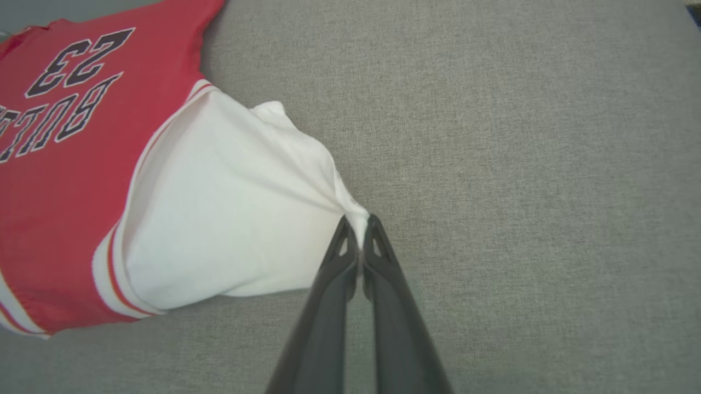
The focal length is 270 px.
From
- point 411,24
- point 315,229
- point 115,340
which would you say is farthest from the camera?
point 411,24

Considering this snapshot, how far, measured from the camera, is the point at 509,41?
7.52 inches

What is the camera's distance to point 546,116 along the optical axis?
0.563ft

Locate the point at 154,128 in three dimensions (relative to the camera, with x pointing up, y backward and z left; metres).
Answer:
(0.043, -0.169, 0.125)

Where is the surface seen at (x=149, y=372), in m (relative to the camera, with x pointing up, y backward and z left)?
(-0.106, -0.154, 0.120)

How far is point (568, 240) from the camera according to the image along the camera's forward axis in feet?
0.494

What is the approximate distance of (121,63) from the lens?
205mm

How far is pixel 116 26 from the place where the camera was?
23.1 cm

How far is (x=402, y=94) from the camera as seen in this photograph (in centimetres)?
18.5

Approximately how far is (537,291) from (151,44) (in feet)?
1.054

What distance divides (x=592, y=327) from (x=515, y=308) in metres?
0.043

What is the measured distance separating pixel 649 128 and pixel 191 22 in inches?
13.53

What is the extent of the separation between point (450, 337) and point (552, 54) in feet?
0.665

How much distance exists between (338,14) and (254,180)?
162 mm

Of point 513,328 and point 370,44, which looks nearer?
point 513,328

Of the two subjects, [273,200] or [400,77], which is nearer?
[273,200]

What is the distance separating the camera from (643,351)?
0.440ft

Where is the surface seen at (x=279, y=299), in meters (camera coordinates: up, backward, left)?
(-0.061, -0.157, 0.041)

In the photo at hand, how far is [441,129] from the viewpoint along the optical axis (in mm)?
175

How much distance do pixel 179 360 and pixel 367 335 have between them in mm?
112

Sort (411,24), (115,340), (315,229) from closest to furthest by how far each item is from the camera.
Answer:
(315,229)
(115,340)
(411,24)

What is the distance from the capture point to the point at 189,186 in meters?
0.152
